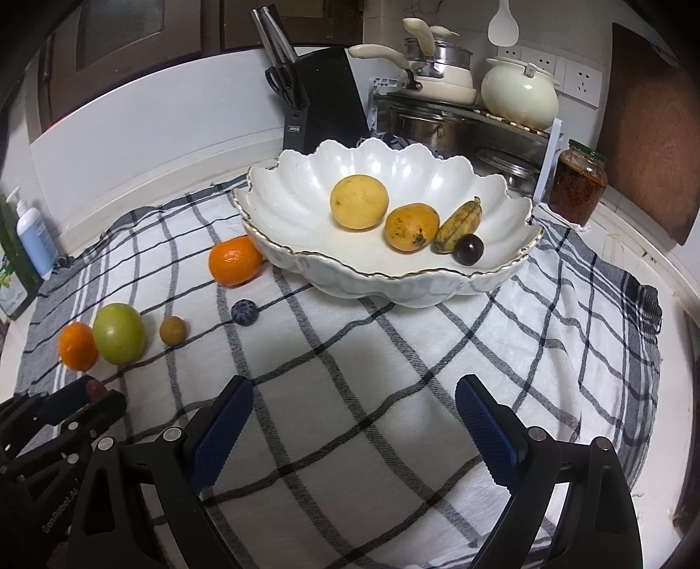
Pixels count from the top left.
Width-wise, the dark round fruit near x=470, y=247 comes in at 2.5 centimeters.
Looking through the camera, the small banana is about 24.0 centimeters away.
